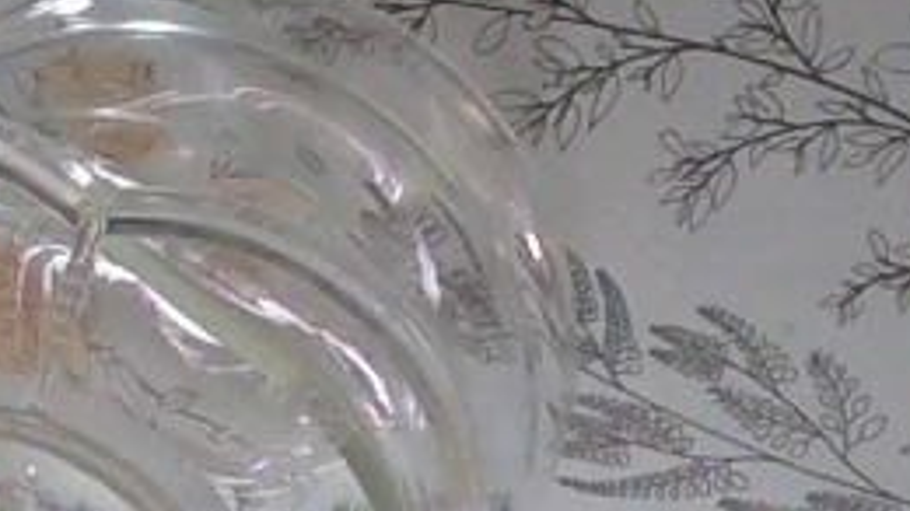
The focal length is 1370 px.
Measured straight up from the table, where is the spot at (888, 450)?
0.0 cm.

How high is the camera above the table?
19.9 cm.

